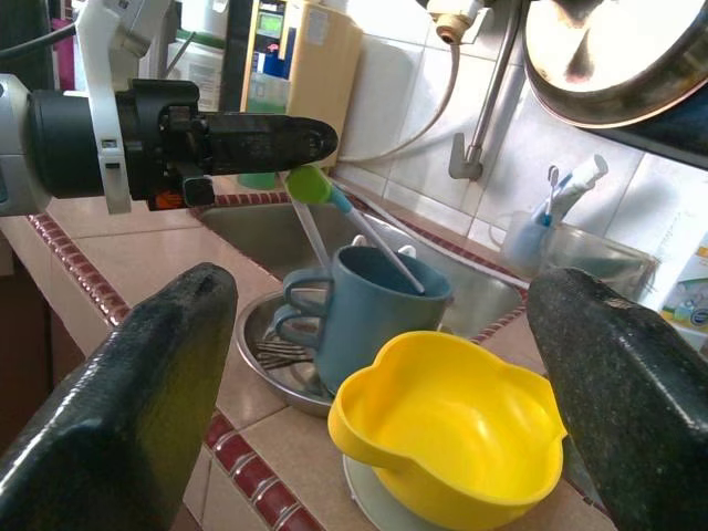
(1) Tell me the distance between the camera and the thin rod at (387, 254). Give it in centimetres. No need to be exact. Say it as you would aloud.
Solution: thirty-three centimetres
(2) Tell me the distance between the camera and the point at (352, 138). Give it in centimetres. No need to be exact. Say it as you would aloud.
Solution: ninety centimetres
(3) Tell me the distance between the camera and the point at (391, 110). Give it in centimetres. No need to be exact. Say it as you would aloud.
Solution: eighty-three centimetres
